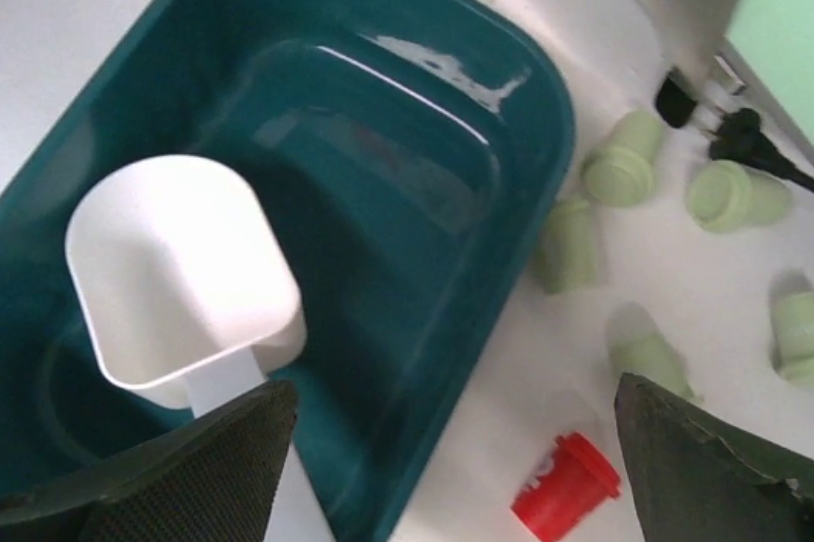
> Which way should the camera turn, left or right, for the cup to still be visible after whatever is at the centre of the current view has left the frame?
Right
> If one sentence says the cup is not left of centre and another says the cup is not right of centre, which sentence is wrong, the second or the first?
The second
